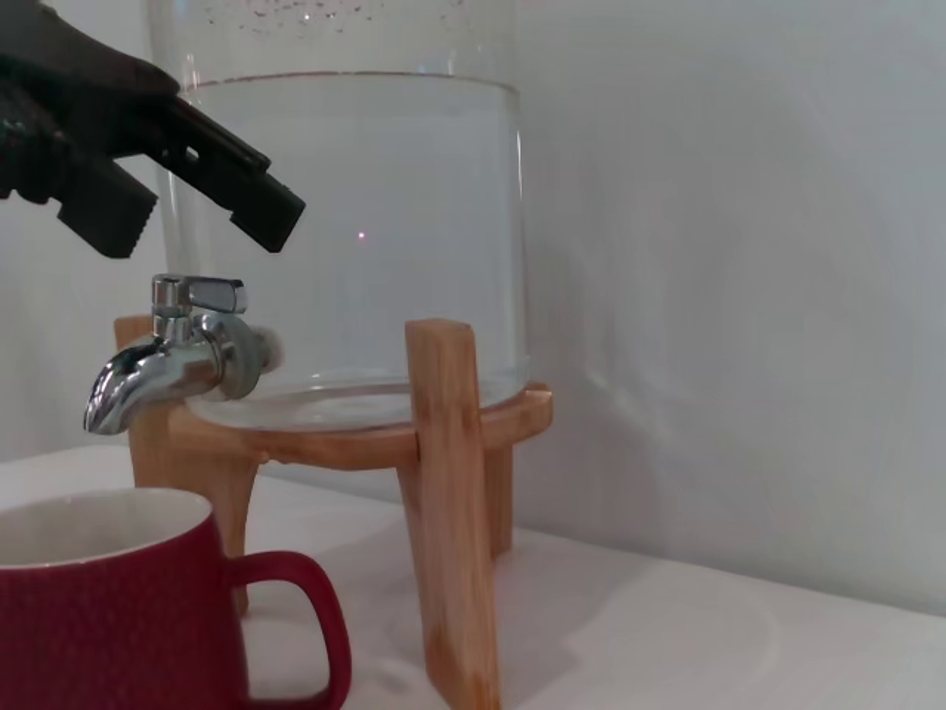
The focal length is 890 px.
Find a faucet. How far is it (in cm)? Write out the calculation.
Position in the image: (170, 354)
Opposite edges: (152, 289), (183, 397)
Size in the image = √((183 - 152)² + (397 - 289)²) = 112 px
Physical size ≈ 4.0 cm
Distance from the camera = focal length × physical size / size in the image = 890 × 4.0 / 112 = 31.8 cm
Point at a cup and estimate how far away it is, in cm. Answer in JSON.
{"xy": [135, 607], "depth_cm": 26.4}
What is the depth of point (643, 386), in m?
0.48
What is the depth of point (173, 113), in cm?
30.2
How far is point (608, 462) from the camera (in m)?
0.50
